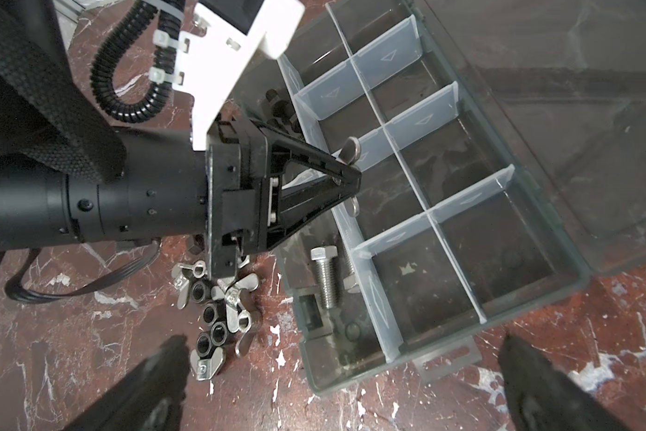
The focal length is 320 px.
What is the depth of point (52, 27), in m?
0.112
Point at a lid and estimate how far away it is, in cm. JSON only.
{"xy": [606, 35], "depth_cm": 26.1}
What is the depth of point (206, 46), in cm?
16.1
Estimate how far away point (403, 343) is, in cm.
25.1
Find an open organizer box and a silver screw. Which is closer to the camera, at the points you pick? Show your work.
Open organizer box: at (534, 301), depth ~ 19.3 cm
Silver screw: at (326, 276), depth ~ 27.8 cm
Comparison: 19.3 < 27.8
Closer: open organizer box
